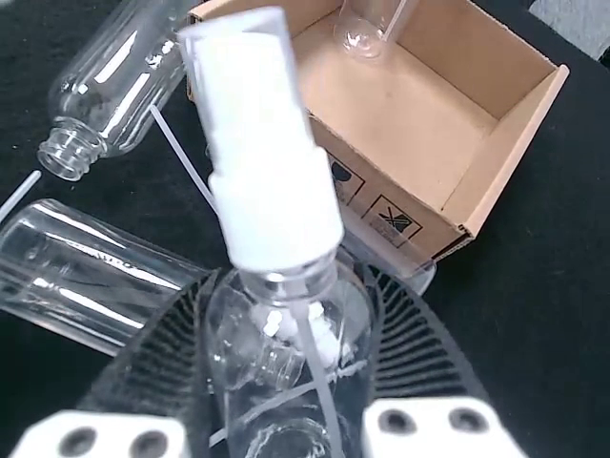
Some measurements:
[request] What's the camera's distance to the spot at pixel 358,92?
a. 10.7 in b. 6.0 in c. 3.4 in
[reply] a
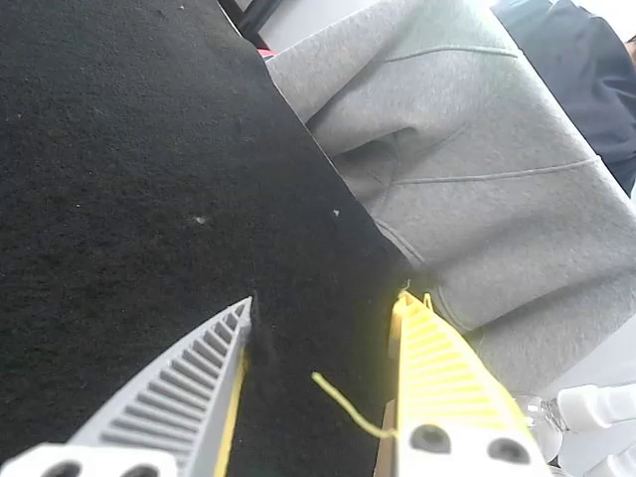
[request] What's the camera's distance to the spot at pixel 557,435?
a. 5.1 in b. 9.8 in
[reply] b
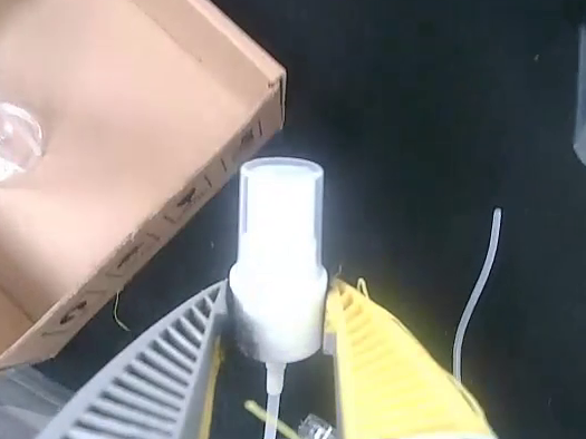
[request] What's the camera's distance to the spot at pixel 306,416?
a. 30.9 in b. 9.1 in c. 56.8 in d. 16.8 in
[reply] b
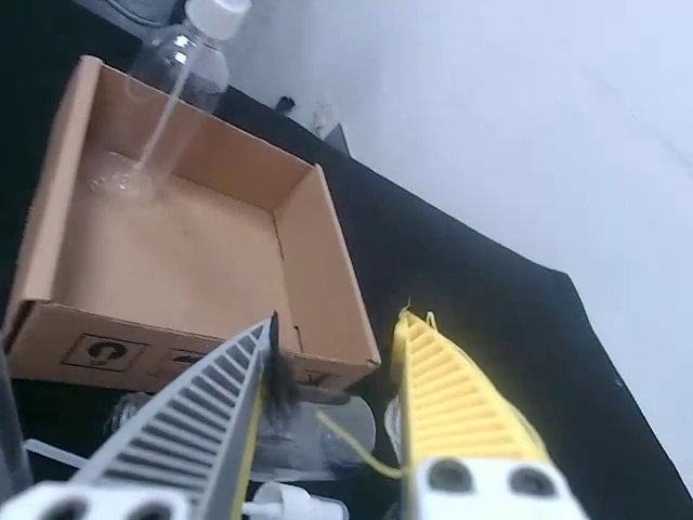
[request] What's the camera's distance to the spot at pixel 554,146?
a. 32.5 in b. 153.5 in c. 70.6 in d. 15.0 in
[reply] a
